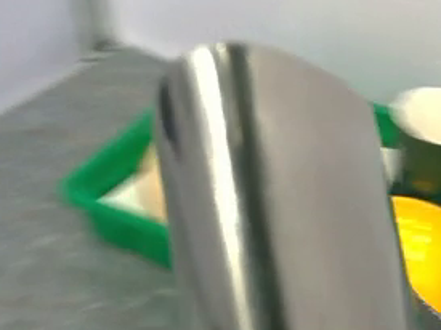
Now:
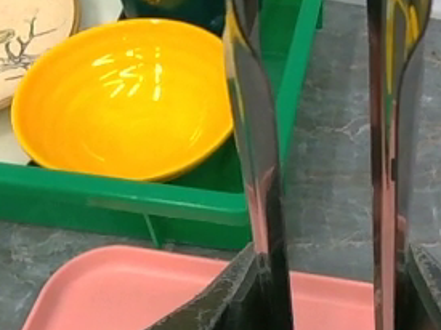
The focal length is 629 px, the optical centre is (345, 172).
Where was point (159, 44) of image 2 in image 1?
[421, 218]
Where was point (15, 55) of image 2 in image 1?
hidden
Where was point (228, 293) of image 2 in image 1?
on the gripper
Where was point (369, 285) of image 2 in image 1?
out of view
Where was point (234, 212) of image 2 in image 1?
out of view
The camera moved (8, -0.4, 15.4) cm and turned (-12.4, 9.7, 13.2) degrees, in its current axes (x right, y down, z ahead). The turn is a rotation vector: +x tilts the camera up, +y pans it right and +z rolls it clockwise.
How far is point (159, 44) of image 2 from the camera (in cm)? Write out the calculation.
Match in image 1: (421, 218)
Lens distortion: small
With the camera's turn undone = (421, 218) rotated by (12.4, -9.7, -13.2) degrees = (308, 76)
Disparity in x = 308 − 159 = 149 px
Pixels from centre = 308 − 345 = -37 px
Depth = (focal length × move right − pixels from centre × move ahead) ÷ disparity = (629 × 8 − (-37) × 15.4) ÷ 149 = (5032 − (-569.8)) ÷ 149 = 5601.8 ÷ 149 = 37.6 cm
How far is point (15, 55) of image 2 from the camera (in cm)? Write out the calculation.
Match in image 1: hidden, so can't triangulate
Depth by eye ≈ 40.2 cm
